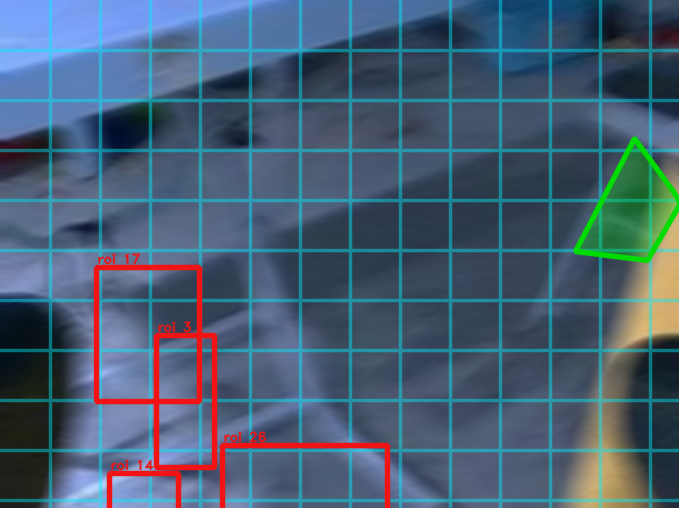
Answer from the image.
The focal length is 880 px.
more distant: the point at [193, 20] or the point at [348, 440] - The point at [348, 440]
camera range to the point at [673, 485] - 92 mm
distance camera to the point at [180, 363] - 1324 mm
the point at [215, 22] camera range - 569 mm
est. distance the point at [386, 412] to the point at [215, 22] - 742 mm
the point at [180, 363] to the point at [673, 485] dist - 1273 mm
